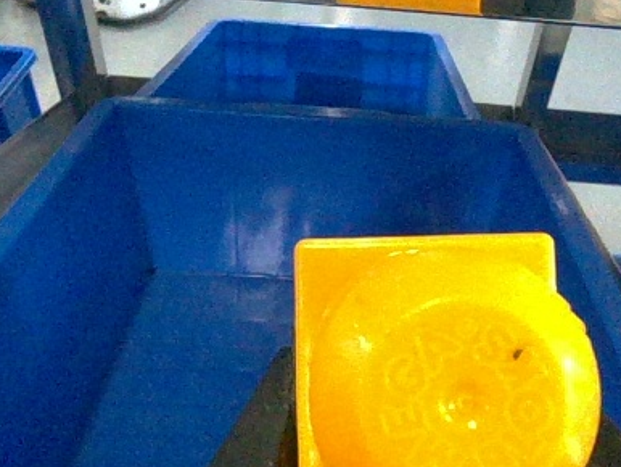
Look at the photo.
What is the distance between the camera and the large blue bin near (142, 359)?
Roughly 53.5 cm
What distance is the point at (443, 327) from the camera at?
Roughly 6.6 cm
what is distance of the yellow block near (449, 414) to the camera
Roughly 6.5 cm
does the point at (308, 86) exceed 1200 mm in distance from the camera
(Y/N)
N
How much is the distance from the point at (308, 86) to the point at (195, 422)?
Roughly 57.6 cm
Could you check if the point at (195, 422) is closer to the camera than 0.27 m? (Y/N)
N
